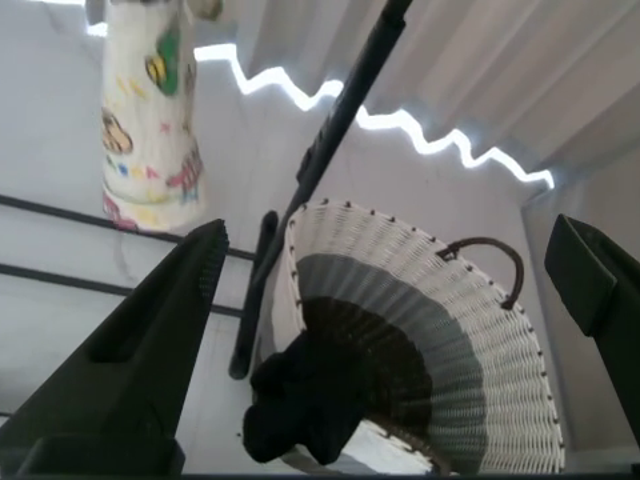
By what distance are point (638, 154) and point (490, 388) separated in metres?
0.875

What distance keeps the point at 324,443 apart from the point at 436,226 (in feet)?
3.090

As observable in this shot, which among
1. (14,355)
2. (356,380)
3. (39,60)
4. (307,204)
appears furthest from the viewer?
(39,60)

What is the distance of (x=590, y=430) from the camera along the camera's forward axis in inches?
42.40

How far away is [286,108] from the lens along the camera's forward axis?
1.283 metres

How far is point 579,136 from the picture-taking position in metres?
1.224

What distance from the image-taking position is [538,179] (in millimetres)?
1434

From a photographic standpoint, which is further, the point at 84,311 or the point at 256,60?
the point at 256,60

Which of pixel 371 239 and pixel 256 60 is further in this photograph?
pixel 256 60

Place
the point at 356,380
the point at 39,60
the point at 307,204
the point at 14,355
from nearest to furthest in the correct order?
the point at 356,380 < the point at 307,204 < the point at 14,355 < the point at 39,60

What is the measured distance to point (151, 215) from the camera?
0.389 meters

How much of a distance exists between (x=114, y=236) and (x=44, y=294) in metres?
0.173

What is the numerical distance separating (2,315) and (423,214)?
3.402 feet

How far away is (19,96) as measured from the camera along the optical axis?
1052 millimetres

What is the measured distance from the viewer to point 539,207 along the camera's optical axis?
1407mm

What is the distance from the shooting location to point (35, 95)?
106.5 cm

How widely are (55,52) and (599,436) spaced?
1683mm

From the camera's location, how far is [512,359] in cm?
69.7

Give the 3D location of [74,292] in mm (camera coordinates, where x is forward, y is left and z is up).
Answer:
(915, 493, -106)

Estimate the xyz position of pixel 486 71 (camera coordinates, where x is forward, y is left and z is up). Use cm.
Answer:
(109.8, -43.7, 44.4)

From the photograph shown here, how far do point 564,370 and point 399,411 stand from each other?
605 mm

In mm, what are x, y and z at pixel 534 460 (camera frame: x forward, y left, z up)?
(634, -329, -339)
